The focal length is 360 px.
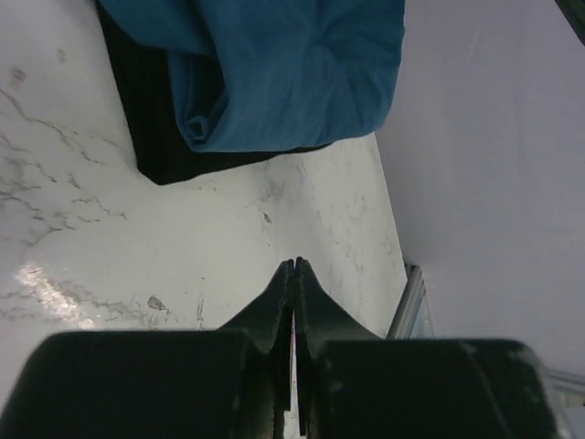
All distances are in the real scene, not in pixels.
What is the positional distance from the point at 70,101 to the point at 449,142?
523 millimetres

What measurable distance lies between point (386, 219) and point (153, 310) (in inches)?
17.21

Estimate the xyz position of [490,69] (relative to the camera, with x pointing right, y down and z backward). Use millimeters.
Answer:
(257, -202, -473)

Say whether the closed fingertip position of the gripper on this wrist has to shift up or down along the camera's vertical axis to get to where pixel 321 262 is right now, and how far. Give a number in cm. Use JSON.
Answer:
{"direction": "down", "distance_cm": 3.0}

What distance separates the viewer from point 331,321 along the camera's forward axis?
0.271 feet

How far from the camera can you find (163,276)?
0.777ft

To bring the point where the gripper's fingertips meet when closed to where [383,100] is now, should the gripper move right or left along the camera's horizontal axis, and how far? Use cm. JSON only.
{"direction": "right", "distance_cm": 7.8}

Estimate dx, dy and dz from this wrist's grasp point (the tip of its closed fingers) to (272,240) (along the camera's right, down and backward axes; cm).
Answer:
(-2.2, -0.1, -18.6)

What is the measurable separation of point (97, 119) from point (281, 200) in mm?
179

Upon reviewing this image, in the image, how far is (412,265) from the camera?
0.772 meters

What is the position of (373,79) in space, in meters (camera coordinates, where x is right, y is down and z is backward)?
(0.065, -0.122, -0.306)

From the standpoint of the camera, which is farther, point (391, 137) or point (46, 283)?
point (391, 137)

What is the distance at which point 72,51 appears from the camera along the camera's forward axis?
7.26 inches

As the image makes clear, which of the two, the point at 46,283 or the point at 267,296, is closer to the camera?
the point at 267,296

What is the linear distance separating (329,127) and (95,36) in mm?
161

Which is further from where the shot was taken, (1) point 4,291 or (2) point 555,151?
(2) point 555,151

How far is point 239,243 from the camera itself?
29.7 cm

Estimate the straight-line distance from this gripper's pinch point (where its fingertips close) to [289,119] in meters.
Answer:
0.114

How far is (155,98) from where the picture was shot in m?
0.204

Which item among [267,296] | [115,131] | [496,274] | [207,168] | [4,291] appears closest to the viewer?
[267,296]

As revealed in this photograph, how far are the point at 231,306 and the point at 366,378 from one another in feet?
0.898

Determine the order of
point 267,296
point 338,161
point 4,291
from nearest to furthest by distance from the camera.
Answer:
point 267,296 < point 4,291 < point 338,161

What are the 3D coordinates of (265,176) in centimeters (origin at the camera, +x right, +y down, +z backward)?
(-2.9, -4.0, -32.2)

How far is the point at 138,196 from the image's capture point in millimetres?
219

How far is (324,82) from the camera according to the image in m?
0.255

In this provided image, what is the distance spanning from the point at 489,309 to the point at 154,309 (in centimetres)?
72.7

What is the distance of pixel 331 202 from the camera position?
429 millimetres
